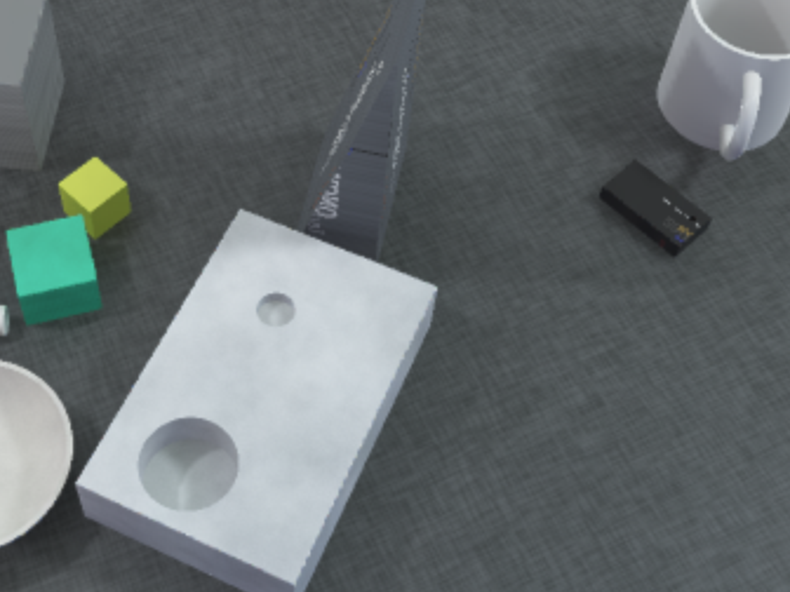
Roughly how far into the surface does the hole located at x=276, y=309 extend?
0.9 cm.
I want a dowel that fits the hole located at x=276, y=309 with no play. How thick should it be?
2.2 cm.
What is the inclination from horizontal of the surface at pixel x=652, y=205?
1°.
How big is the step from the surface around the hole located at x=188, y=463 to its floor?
2.7 cm.
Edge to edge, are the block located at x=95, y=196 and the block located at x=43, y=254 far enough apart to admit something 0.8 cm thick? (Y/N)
N.
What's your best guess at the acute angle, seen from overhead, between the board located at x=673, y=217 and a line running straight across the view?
45°.
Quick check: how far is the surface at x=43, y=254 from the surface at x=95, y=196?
5.3 cm.
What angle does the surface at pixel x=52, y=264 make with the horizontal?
0°.
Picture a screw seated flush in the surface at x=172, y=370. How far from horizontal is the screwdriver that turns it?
90°.
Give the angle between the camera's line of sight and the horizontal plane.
59°.
